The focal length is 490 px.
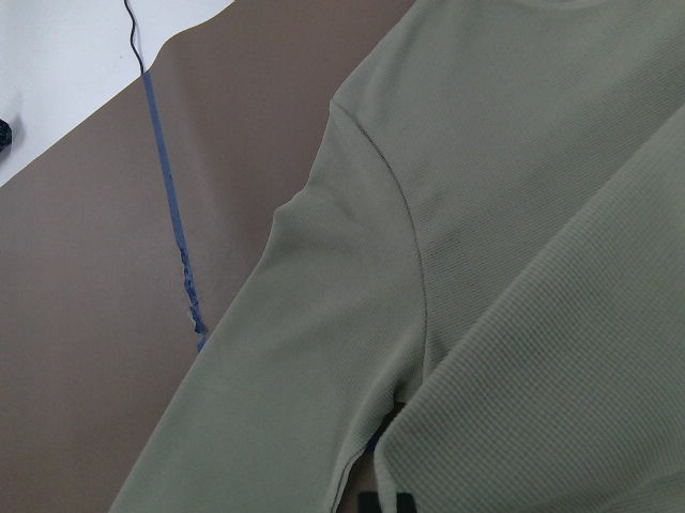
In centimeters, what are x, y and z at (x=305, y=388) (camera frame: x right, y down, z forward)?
(-2.7, 9.6, 35.3)

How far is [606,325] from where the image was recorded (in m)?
0.195

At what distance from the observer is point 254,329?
0.383 m

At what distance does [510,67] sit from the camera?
1.055 ft

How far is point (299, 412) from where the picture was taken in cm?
35.2

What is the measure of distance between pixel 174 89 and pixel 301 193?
19.3cm

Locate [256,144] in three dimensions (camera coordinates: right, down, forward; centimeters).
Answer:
(-7.3, -9.2, 41.5)

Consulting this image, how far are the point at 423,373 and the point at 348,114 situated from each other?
0.649ft

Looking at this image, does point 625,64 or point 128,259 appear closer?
point 625,64

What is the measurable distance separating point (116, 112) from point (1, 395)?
12.81 inches

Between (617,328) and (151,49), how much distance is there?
0.675 meters

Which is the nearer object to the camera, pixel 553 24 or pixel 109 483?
pixel 553 24

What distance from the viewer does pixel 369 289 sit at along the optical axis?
343 millimetres

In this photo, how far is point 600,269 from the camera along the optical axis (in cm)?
19.5

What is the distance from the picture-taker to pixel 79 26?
30.12 inches

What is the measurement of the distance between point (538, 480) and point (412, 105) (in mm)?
256

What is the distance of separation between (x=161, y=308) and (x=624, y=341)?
1.188 feet

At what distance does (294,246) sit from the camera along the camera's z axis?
37.8 cm

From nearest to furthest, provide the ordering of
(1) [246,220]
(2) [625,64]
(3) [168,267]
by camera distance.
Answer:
(2) [625,64], (1) [246,220], (3) [168,267]

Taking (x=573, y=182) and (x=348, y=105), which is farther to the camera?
(x=348, y=105)

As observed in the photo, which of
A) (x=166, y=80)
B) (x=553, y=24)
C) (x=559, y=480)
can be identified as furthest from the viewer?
(x=166, y=80)

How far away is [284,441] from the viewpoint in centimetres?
35.4

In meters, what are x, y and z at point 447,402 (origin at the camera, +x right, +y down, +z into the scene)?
(0.037, 0.053, 0.176)
